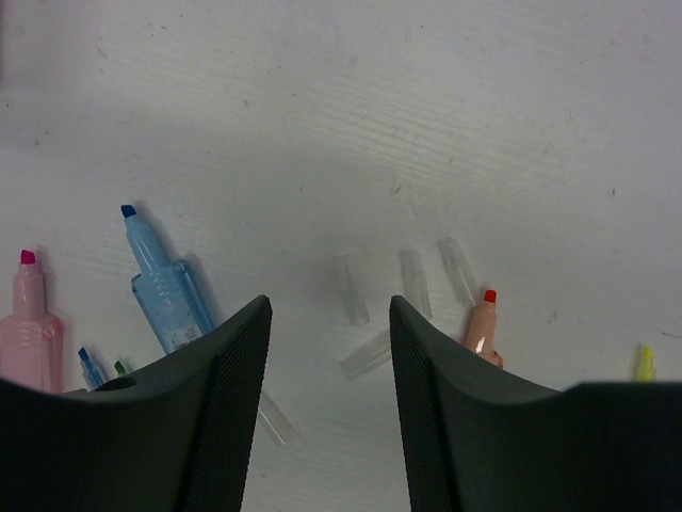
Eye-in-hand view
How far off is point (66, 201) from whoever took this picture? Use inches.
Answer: It's roughly 7.5 in from the lens.
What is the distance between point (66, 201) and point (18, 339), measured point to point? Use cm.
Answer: It comes to 6.8 cm.
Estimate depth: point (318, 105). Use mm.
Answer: The depth is 183 mm.
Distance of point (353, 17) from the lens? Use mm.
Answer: Around 177 mm.
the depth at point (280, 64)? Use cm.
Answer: The depth is 18.0 cm.
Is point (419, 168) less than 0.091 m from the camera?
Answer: no
